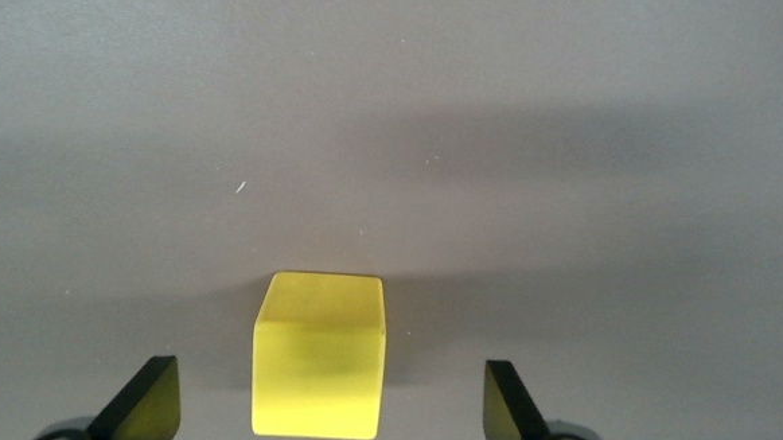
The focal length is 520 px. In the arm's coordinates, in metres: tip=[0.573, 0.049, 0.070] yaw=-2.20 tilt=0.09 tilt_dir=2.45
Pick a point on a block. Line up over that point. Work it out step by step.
Block: at (320, 358)
Spot straight below the gripper: (342, 319)
Gap right in the picture ≈ -0.008 m
Gap up in the picture ≈ -0.013 m
Picture right, in the arm's axes = (cos(yaw), sin(yaw)) = (cos(-2.20), sin(-2.20)) = (-0.589, -0.808)
Picture up, in the arm's axes = (-sin(yaw), cos(yaw)) = (0.808, -0.589)
Move = gap right × picture right + gap up × picture up = -0.008 × (-0.589, -0.808) + (-0.013) × (0.808, -0.589) = (-0.006, 0.014) m
Goal = tip + move = (0.573, 0.049) + (-0.006, 0.014) = (0.567, 0.063) m
Length of the move = √((-0.006)² + 0.014²) = 0.015 m
Lined up before moving (within 0.02 m)? 0.015 < 0.02, so yes
